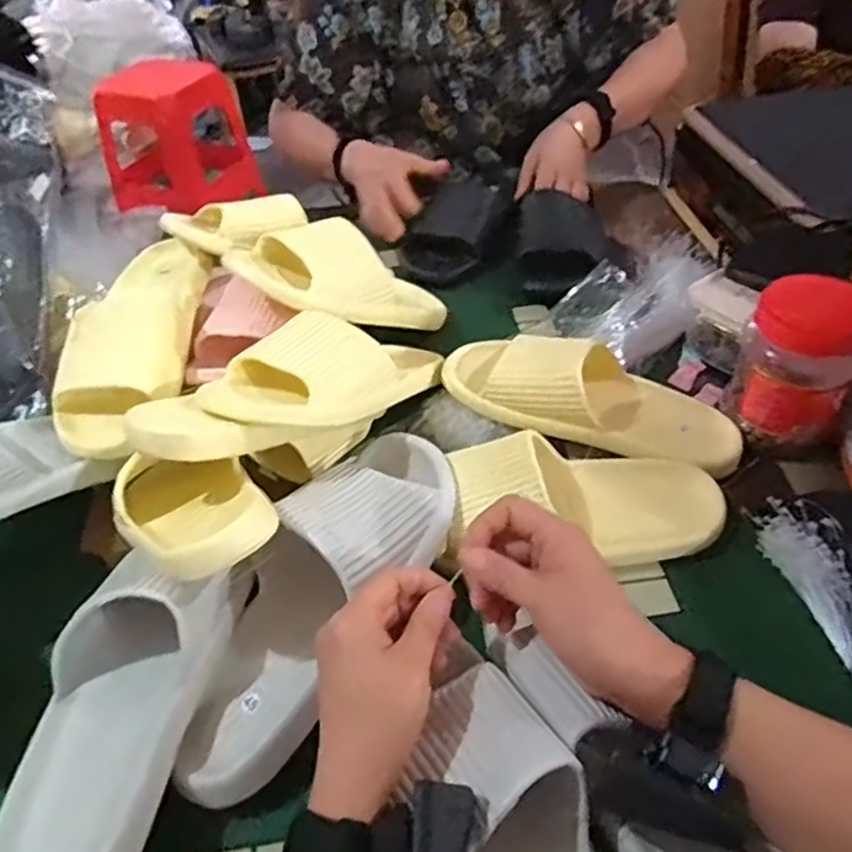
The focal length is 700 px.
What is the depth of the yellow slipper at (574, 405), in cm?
61.8
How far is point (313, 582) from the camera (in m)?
0.447
